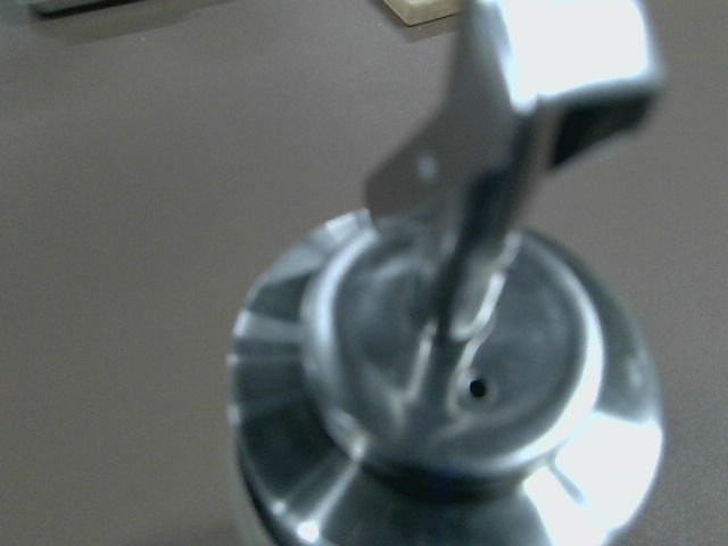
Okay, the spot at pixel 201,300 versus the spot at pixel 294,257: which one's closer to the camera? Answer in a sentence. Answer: Between the spot at pixel 294,257 and the spot at pixel 201,300, the nearer to the camera turns out to be the spot at pixel 294,257.
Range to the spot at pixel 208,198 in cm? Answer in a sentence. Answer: Looking through the camera, the spot at pixel 208,198 is about 30.1 centimetres away.
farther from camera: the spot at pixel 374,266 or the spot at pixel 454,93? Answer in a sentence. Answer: Out of the spot at pixel 374,266 and the spot at pixel 454,93, the one further from the camera is the spot at pixel 374,266.
